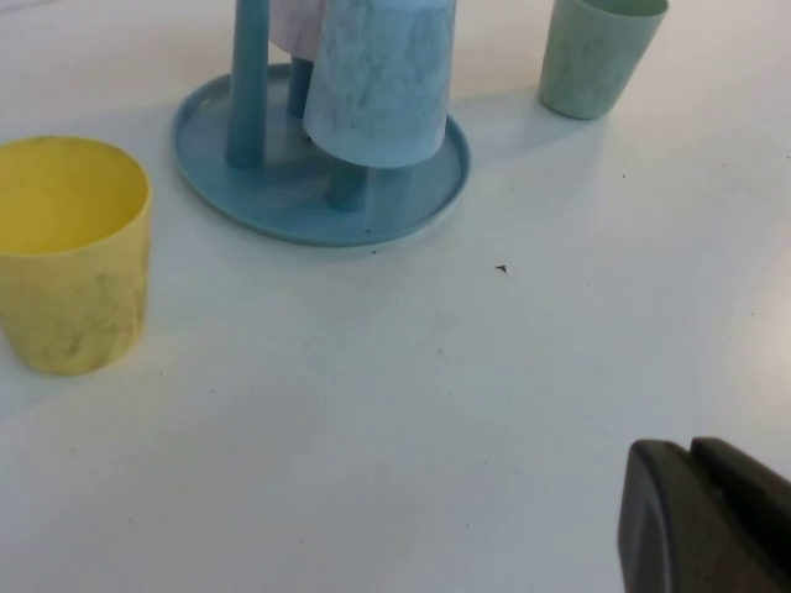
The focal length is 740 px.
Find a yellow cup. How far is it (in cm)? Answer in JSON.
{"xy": [67, 252], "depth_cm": 27.3}
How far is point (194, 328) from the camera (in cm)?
37.0
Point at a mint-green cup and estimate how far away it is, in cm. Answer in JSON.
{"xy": [597, 56], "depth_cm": 52.1}
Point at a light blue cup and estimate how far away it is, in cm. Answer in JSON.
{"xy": [377, 79], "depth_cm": 35.3}
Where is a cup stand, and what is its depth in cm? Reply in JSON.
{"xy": [408, 203], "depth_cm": 46.2}
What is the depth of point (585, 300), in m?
0.43
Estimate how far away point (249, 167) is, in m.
0.46
